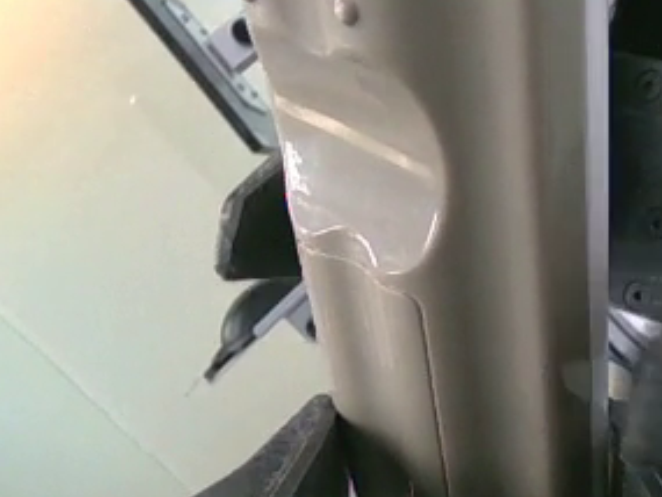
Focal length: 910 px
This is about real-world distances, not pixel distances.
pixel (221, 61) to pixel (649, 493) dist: 0.7 m
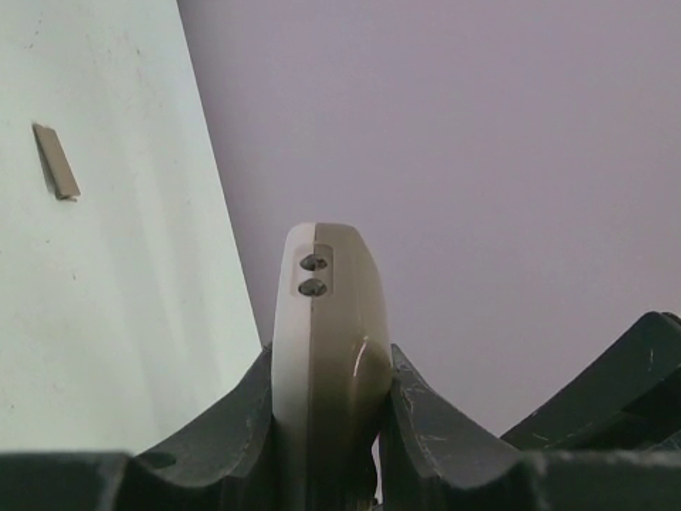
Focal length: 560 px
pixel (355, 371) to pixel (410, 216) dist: 0.7 m
